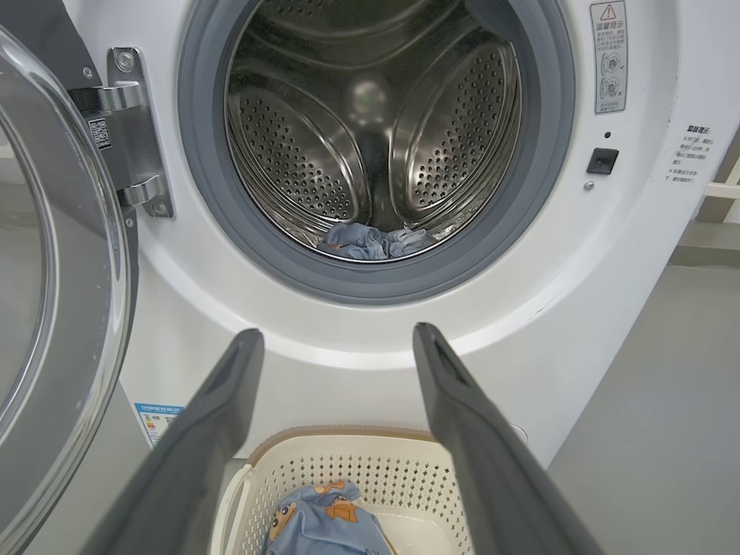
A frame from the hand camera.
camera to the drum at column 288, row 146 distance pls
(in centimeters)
62.0 cm
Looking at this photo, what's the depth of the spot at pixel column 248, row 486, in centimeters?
39.9 cm
